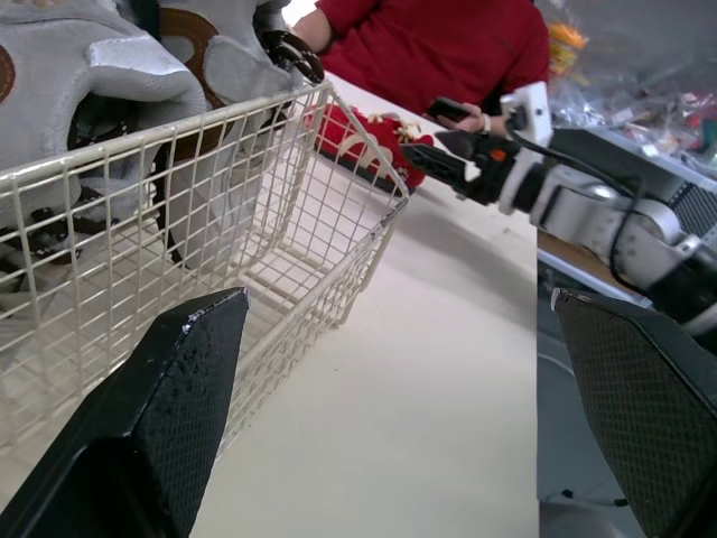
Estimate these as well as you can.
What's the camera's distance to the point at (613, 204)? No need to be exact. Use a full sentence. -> From the lens, the point at (613, 204) is about 357 mm away.
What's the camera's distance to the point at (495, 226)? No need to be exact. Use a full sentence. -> From the lens, the point at (495, 226) is about 485 mm away.
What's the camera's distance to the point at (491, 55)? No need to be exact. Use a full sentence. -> From the lens, the point at (491, 55) is about 884 mm away.
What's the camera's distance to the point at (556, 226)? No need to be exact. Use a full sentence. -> From the lens, the point at (556, 226) is about 389 mm away.
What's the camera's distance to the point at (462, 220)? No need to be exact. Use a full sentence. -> From the lens, the point at (462, 220) is about 465 mm away.
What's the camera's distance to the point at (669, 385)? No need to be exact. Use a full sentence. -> From the lens, the point at (669, 385) is about 64 mm away.
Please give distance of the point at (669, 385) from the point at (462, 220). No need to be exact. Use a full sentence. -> The segment joining the point at (669, 385) and the point at (462, 220) has a length of 411 mm.
